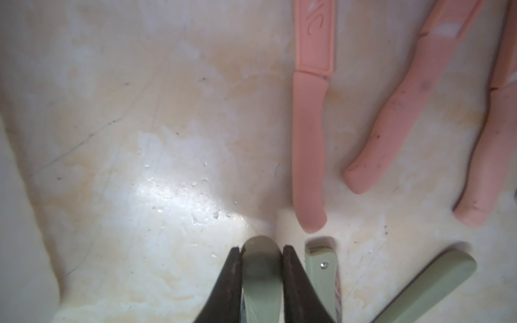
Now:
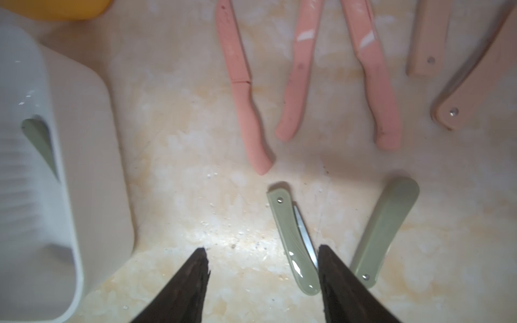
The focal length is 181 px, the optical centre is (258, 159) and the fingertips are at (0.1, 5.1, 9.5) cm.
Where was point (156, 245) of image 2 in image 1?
[105, 299]
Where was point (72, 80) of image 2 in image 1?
out of view
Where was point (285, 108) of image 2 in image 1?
[375, 144]
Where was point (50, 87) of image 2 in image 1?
out of view
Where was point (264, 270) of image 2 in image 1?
out of view
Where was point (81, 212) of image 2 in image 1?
out of view
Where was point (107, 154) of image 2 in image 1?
out of view
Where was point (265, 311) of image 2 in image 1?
out of view
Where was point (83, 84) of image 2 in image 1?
out of view
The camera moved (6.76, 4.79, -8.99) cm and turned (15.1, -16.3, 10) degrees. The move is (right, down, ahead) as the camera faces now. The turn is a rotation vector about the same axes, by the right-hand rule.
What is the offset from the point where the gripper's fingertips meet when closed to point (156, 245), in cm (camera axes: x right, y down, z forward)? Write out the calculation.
In image 1: (105, 299)
Lens distortion: small
Corrected for the turn = (105, 299) rotated by (-15.1, 16.3, -10) degrees = (180, 383)
Parallax in y = 383 - 245 = 138 px
Pixels from centre = 383 - 159 = 224 px
Depth = (focal length * move down - pixels from centre * move ahead) / parallax = (181 * 4.79 - 224 * (-8.99)) / 138 = (866.99 - (-2013.76)) / 138 = 2880.75 / 138 = 20.9 cm
Right of the camera ~ -11.8 cm
Down from the camera ~ 9.3 cm
Offset = (right, down, depth) - fingertips = (-11.8, 9.3, 20.9) - (0.1, 5.1, 9.5) = (-11.9, 4.2, 11.4) cm
Between the fingers? no
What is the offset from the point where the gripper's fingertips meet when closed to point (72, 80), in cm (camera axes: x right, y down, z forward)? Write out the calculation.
In image 1: out of view, so can't triangulate
Depth by eye ~ 16.4 cm
Right of the camera ~ -17.0 cm
Down from the camera ~ -6.7 cm
Offset = (right, down, depth) - fingertips = (-17.0, -6.7, 16.4) - (0.1, 5.1, 9.5) = (-17.1, -11.8, 6.9) cm
Between the fingers? no
